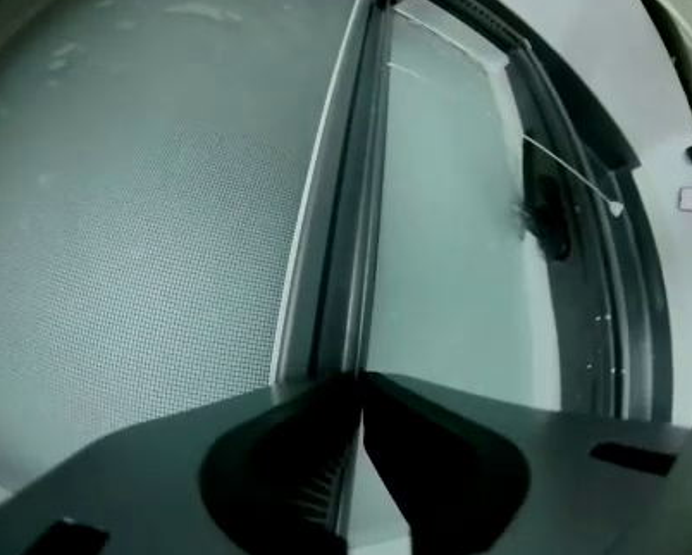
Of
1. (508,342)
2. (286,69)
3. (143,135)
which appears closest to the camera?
(143,135)

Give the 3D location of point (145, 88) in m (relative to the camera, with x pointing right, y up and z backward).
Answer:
(-0.164, 0.148, -0.149)

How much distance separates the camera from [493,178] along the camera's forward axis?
0.285 metres

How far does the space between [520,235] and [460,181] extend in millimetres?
112

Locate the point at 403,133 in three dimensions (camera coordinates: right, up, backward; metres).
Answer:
(0.059, 0.147, -0.239)

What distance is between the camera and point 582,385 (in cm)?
22.8

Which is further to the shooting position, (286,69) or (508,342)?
(508,342)

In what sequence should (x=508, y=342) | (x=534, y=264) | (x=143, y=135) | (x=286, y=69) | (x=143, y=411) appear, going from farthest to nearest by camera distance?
1. (x=534, y=264)
2. (x=508, y=342)
3. (x=286, y=69)
4. (x=143, y=135)
5. (x=143, y=411)

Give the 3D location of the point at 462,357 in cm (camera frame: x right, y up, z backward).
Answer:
(10.1, -7.2, -21.4)

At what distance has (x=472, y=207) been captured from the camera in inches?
10.08

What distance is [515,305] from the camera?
25.5 cm

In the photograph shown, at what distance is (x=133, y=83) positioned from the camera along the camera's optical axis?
0.474 feet

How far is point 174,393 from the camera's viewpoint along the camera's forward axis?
13.3 cm

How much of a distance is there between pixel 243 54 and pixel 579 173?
43.0 centimetres

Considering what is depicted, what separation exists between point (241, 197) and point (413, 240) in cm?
14.1

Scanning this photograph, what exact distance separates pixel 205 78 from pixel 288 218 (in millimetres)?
148

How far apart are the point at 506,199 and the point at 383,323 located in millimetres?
241

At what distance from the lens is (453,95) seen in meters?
0.293

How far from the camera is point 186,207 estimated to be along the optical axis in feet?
0.502

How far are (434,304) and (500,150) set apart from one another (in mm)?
265

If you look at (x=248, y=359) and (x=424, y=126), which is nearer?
(x=248, y=359)

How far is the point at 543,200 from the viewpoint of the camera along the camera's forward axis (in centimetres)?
27.8

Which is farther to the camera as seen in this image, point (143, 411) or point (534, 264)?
point (534, 264)
